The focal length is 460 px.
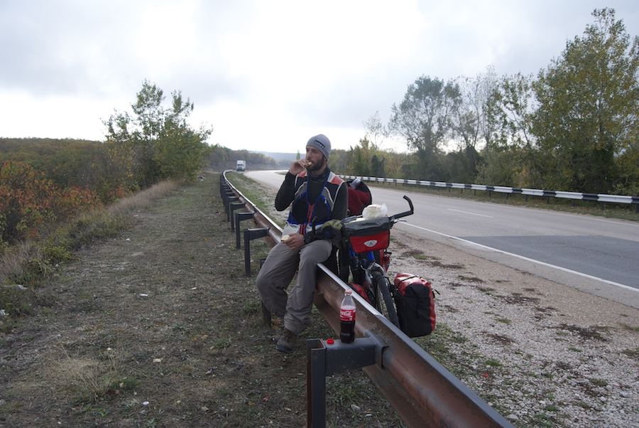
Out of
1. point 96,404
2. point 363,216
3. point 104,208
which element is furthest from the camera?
point 104,208

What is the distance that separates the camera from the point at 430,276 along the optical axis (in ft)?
22.0

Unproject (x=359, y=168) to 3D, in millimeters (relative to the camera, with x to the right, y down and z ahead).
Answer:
(4483, -5038, 51625)

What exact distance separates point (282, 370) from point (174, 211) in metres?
11.7

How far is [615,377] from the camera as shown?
3.49 meters

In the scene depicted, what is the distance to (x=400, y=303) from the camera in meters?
3.41

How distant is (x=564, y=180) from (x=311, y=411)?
81.1ft

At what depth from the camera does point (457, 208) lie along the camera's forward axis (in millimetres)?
18062

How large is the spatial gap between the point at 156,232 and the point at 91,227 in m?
1.27

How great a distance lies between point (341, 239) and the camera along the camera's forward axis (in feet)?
12.3

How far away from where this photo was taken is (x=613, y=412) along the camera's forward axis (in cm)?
298

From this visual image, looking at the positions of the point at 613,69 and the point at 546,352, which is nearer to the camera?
the point at 546,352

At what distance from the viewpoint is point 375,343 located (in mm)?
2416

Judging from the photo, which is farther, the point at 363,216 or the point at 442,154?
the point at 442,154

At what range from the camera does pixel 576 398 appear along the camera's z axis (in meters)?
3.16

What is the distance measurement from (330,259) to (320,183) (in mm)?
704

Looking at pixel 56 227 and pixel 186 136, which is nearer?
pixel 56 227

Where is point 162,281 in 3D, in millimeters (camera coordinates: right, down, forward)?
(-1974, 855, 5824)

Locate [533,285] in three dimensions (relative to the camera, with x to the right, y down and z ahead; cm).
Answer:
(294, 98, 634)

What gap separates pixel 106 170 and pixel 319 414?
24580 millimetres

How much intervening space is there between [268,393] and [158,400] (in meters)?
0.71

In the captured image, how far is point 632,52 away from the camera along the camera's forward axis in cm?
2139

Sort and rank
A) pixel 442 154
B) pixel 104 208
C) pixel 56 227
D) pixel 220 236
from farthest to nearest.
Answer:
pixel 442 154
pixel 104 208
pixel 56 227
pixel 220 236
